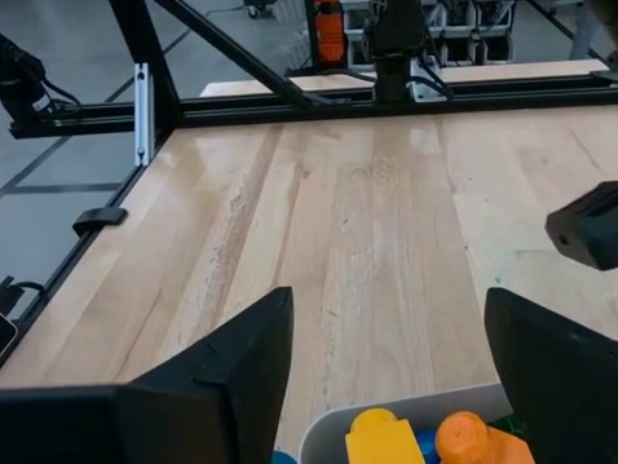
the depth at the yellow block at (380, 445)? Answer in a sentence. The estimated depth of the yellow block at (380, 445) from the camera is 19.0 centimeters.
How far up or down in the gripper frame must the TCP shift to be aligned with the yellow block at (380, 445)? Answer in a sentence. For the arm to point straight at the yellow block at (380, 445), its up/down shift in the gripper's own frame is 10.1 centimeters down.
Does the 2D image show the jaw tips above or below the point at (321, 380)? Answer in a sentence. The jaw tips appear above the point at (321, 380) in the 2D image.
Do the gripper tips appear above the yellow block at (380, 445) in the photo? Yes.
